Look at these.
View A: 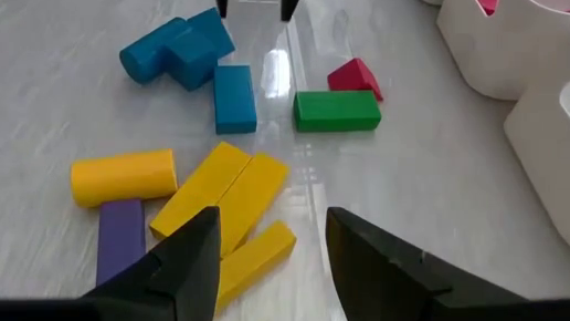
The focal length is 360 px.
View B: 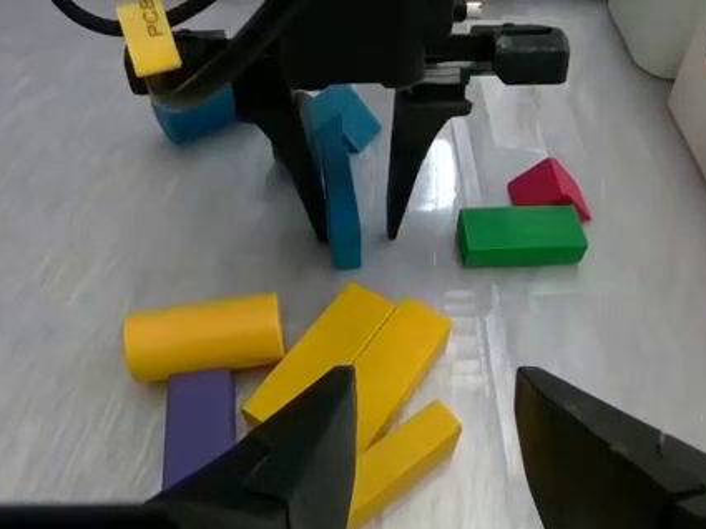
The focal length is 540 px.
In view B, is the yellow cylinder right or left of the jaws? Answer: left
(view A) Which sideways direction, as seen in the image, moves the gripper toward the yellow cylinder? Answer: left
